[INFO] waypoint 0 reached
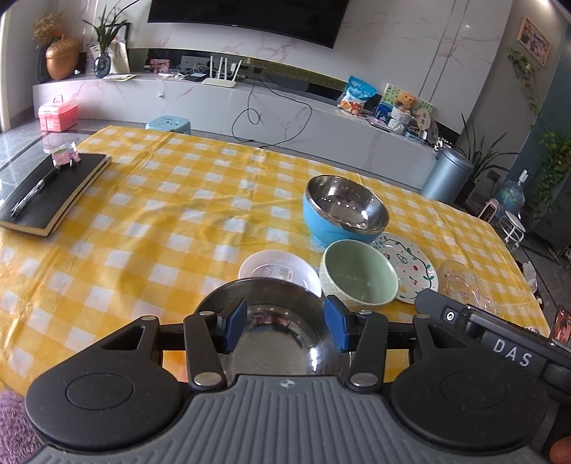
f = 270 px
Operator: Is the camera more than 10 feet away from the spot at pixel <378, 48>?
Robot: No
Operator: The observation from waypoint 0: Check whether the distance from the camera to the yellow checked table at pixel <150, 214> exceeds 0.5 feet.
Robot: Yes
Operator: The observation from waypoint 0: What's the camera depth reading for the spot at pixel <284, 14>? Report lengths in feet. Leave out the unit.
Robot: 3.8
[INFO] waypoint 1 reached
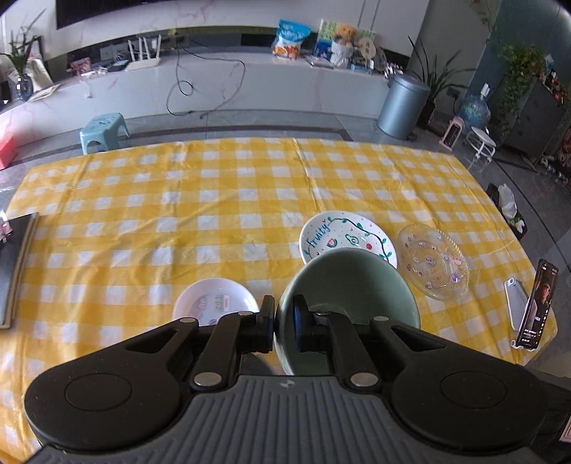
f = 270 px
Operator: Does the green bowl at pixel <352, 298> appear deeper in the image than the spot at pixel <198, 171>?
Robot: No
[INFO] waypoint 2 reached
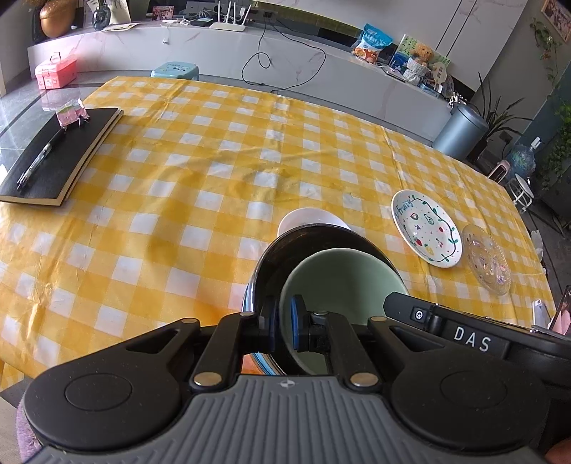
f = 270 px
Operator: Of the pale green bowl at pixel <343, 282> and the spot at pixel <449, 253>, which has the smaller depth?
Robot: pale green bowl at pixel <343, 282>
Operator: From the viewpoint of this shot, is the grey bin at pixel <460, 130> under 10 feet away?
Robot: Yes
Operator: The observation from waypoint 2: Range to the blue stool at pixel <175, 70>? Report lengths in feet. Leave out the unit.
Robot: 3.4
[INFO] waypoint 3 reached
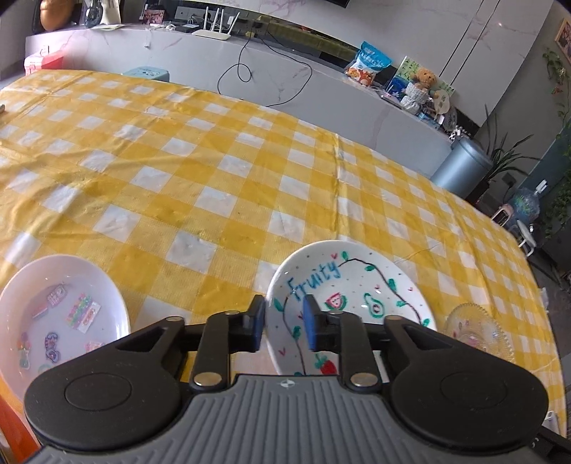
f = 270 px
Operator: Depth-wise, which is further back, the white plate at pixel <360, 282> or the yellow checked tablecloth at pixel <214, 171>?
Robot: yellow checked tablecloth
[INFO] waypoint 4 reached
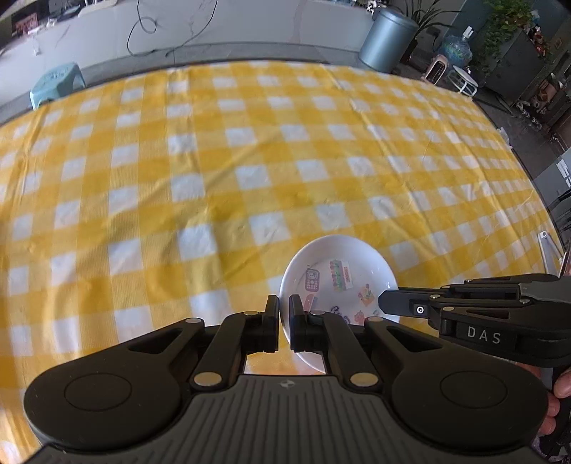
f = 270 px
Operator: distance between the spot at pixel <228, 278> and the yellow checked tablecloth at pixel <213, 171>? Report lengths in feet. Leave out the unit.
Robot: 0.4
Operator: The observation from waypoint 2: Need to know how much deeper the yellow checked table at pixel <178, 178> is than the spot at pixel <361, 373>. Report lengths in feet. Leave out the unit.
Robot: 0.8
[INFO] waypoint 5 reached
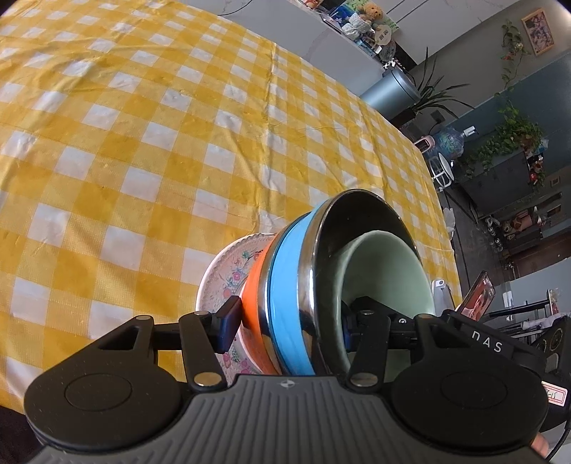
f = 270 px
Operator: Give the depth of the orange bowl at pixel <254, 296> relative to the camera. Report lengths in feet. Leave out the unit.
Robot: 0.4
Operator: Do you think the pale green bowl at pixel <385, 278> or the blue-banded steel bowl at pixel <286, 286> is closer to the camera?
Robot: blue-banded steel bowl
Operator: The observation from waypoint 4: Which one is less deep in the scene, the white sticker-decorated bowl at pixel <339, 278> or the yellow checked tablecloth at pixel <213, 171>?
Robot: white sticker-decorated bowl
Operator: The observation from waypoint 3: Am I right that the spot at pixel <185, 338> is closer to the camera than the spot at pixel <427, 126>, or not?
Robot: Yes
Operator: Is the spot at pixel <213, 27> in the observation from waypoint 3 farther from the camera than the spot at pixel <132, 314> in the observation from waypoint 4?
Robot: Yes
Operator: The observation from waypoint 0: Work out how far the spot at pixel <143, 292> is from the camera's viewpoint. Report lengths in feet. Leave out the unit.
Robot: 0.9
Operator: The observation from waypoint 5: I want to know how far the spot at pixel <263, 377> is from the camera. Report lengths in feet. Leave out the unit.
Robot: 0.2
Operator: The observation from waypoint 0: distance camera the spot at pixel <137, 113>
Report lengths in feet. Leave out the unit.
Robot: 4.6
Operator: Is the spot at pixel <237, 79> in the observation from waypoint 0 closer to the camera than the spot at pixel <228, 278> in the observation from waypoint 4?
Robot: No
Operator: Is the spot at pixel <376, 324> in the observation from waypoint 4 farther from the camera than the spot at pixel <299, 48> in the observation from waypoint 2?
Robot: No
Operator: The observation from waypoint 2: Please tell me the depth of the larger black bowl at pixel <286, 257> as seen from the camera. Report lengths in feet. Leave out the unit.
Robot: 0.6
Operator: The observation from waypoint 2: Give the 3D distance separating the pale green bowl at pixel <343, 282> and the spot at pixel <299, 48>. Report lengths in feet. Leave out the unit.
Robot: 4.9
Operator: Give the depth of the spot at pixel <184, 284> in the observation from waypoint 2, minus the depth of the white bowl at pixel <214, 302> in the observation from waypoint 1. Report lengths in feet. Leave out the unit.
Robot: -0.2
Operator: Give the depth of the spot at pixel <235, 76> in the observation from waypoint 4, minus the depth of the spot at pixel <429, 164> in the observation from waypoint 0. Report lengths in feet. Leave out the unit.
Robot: -4.3
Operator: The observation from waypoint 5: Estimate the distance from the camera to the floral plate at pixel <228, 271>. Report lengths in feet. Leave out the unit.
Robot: 0.6
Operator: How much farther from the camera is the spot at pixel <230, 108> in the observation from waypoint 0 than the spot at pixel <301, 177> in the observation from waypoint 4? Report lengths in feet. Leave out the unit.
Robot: 3.8
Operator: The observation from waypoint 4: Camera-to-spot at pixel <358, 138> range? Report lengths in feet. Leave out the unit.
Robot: 1.0
